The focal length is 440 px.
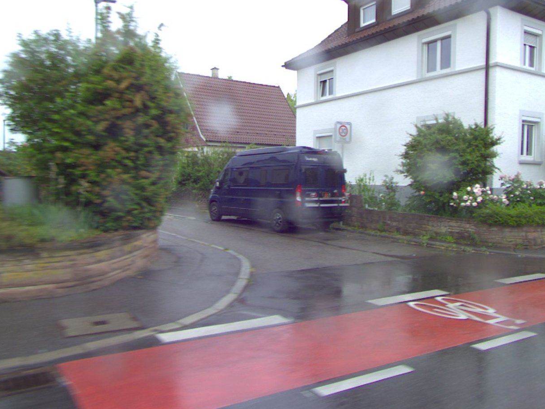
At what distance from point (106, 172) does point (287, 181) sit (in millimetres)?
7603

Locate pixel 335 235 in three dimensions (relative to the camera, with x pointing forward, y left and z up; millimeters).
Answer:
(12483, -1712, -834)

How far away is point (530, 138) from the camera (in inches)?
629

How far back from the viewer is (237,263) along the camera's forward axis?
7489 millimetres

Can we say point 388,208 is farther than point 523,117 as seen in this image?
No

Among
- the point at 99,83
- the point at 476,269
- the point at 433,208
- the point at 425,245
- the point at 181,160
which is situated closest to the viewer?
the point at 99,83

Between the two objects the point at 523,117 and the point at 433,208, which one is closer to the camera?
the point at 433,208

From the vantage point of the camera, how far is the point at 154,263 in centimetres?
698

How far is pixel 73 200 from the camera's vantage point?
6938mm

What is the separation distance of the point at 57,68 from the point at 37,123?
0.97 meters

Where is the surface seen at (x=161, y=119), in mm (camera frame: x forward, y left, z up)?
(6898, 1789, 1318)

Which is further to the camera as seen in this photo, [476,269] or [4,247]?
[476,269]

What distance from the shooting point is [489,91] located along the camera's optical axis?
47.1 ft

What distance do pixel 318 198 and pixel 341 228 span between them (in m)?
1.76

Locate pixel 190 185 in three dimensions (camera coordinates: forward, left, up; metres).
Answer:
(24.01, 4.53, 1.03)

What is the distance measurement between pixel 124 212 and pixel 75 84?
81.6 inches

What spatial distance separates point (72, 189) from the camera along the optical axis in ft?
21.7

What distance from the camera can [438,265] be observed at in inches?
514

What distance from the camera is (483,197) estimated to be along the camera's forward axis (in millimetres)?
12307

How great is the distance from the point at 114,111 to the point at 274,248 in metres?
4.94

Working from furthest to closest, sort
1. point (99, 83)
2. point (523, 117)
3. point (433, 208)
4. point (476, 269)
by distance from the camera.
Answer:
point (523, 117), point (433, 208), point (476, 269), point (99, 83)

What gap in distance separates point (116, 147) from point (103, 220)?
1.13 m

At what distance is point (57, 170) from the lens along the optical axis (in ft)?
22.2
